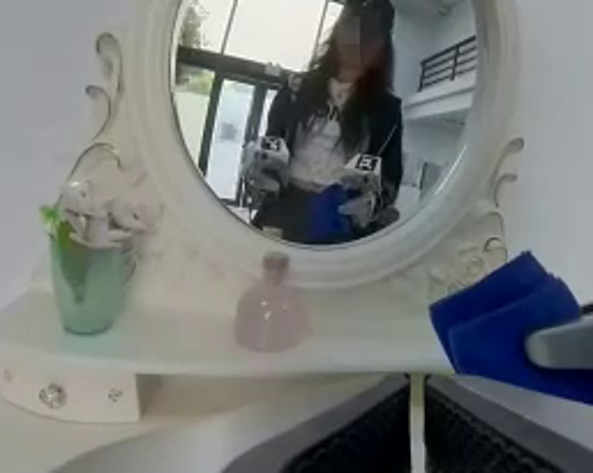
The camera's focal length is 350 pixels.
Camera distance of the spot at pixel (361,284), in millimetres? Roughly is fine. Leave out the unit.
493

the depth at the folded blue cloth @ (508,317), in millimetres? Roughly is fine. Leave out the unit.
181

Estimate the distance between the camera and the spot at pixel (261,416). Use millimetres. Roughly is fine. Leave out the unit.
87

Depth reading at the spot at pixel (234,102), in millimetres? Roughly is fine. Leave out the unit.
452

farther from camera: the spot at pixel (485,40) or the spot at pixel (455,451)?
spot at pixel (485,40)

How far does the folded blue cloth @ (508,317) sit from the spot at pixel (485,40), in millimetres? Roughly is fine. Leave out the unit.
480

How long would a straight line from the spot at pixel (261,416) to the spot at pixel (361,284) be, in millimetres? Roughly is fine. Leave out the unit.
418

